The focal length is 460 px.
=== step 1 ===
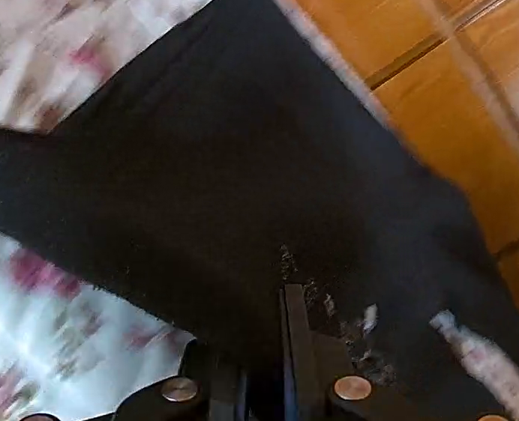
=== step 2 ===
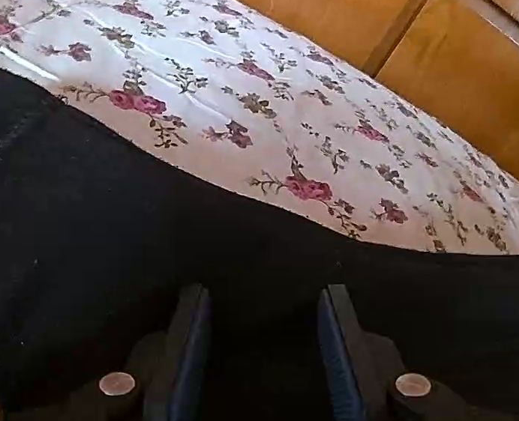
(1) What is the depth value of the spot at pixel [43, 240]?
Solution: about 10.8cm
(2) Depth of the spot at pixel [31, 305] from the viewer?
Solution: about 9.7cm
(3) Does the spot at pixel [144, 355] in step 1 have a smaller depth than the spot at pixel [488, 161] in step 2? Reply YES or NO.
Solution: YES
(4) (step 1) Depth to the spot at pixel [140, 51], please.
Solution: about 26.1cm
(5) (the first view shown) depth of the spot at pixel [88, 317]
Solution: about 16.0cm
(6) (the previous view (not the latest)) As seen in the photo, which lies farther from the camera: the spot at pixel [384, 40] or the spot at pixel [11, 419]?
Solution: the spot at pixel [384, 40]
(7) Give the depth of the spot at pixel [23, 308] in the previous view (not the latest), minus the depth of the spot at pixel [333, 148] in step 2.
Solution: -15.0cm
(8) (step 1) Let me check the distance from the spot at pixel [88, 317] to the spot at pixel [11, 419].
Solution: about 5.0cm
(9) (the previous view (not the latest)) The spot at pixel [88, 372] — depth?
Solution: about 14.9cm
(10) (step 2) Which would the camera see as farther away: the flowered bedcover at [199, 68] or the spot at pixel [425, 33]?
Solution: the spot at pixel [425, 33]
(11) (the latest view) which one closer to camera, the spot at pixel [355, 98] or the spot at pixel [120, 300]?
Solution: the spot at pixel [120, 300]
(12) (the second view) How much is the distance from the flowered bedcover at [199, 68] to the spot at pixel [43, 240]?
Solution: about 20.5cm
